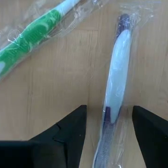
what is distance of the wrapped white-and-purple toothbrush at pixel <115, 88> to the camera
1) 15.3 centimeters
2) 9.5 centimeters
2)
If I want the jaws centered on the wrapped white-and-purple toothbrush at pixel <115, 88> vertically in the wrist view, how far up or down do I go?
1) up by 2.1 centimeters
2) down by 2.1 centimeters
1)
